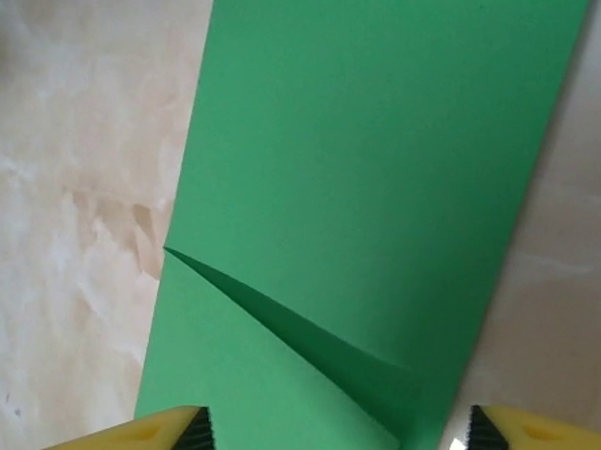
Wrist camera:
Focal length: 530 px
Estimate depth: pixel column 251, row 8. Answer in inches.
5.4 inches
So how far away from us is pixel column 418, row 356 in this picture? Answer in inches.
4.3 inches
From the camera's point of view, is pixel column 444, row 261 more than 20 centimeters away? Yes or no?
No
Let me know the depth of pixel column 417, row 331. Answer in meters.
0.109 meters
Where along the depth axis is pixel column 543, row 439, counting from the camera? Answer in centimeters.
7.4 centimeters
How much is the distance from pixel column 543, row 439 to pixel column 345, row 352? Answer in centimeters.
5.3 centimeters
